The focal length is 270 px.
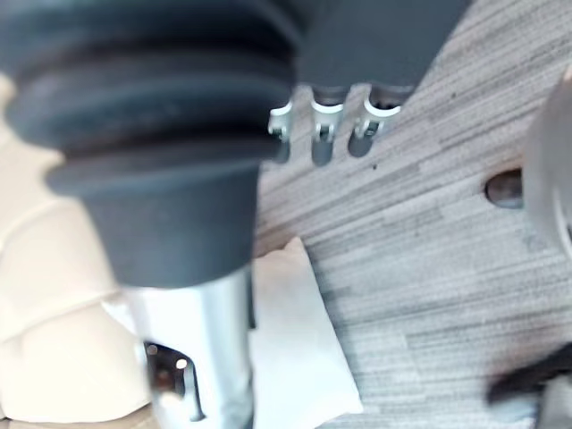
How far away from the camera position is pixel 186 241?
7.1 centimetres

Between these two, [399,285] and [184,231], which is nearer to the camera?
[184,231]

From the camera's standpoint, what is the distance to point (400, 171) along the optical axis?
1.806 feet

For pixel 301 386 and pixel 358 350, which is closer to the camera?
pixel 301 386

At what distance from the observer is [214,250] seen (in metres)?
0.077

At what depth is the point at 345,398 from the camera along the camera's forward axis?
55.1 cm

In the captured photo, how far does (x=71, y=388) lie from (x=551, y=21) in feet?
3.319

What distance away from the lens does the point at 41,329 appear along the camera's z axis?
47.9 centimetres

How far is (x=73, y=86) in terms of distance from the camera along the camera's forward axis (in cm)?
4.3

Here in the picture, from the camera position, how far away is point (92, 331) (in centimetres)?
44.6

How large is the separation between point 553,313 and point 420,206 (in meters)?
0.269

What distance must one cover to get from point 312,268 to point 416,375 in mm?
292

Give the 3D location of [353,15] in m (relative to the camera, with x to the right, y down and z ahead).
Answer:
(0.017, -0.047, 0.060)

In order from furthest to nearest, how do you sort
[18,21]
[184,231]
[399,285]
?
[399,285]
[184,231]
[18,21]

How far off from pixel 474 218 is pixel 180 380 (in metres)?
0.552

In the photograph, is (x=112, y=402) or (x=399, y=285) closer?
(x=112, y=402)

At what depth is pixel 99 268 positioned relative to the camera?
1.552 ft

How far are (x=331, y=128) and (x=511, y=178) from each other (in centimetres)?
46.5

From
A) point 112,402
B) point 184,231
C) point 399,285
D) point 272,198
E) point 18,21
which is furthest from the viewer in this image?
point 272,198

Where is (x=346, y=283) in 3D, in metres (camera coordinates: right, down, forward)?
(0.148, 0.130, 0.594)

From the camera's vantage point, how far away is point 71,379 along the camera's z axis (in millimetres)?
436

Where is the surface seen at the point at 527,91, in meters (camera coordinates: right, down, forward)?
(0.428, -0.229, 0.454)

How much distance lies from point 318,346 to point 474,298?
303 mm
